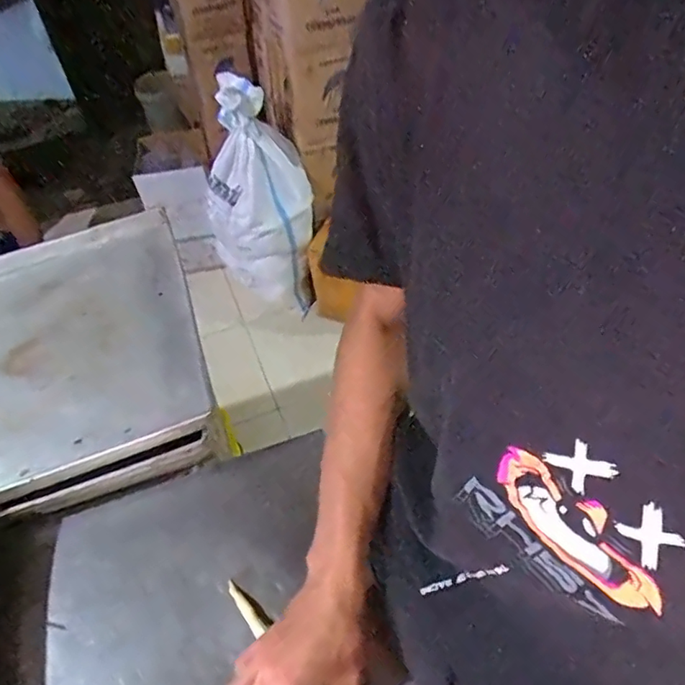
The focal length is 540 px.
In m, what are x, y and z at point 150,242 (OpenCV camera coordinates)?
(-0.301, -0.157, 0.856)

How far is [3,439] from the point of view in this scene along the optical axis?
24.84 inches

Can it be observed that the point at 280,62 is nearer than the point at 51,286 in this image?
No

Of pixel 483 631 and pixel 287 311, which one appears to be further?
pixel 287 311

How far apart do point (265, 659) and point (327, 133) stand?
5.131ft

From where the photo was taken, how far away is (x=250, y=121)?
5.315 ft

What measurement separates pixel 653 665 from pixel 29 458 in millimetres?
613

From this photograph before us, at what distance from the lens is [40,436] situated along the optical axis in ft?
2.079

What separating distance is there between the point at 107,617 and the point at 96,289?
0.464 meters

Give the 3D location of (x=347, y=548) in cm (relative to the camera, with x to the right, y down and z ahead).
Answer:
(0.4, 16.6, 43.9)

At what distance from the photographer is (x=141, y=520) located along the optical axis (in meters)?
0.597

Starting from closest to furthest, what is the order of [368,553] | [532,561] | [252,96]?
[532,561], [368,553], [252,96]

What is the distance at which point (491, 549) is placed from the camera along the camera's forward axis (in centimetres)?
28.4

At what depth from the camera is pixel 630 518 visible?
0.648 feet

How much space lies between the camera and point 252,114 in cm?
163.7

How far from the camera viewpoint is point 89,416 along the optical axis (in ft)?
2.173

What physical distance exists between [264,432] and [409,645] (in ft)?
4.550

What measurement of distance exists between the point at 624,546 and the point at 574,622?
79 millimetres

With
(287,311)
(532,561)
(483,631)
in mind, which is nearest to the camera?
(532,561)

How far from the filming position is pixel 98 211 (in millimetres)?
2468

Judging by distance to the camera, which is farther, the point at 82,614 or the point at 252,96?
the point at 252,96

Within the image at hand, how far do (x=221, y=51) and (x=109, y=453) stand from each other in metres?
1.662

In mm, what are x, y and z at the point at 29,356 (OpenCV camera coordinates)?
(-410, 18, 715)
